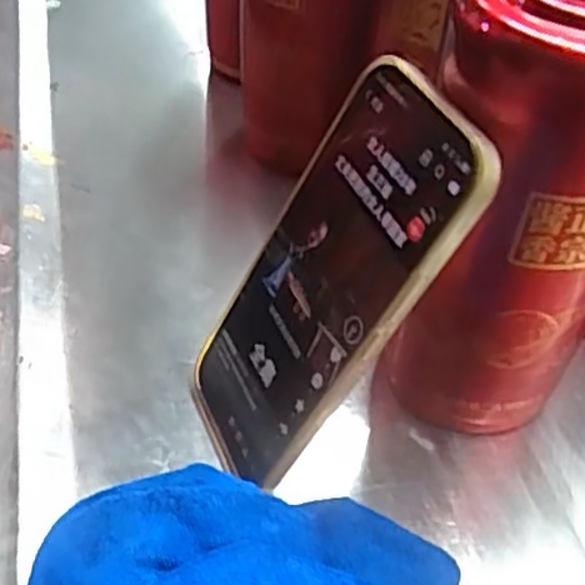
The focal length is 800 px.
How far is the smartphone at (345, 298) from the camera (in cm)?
29.7
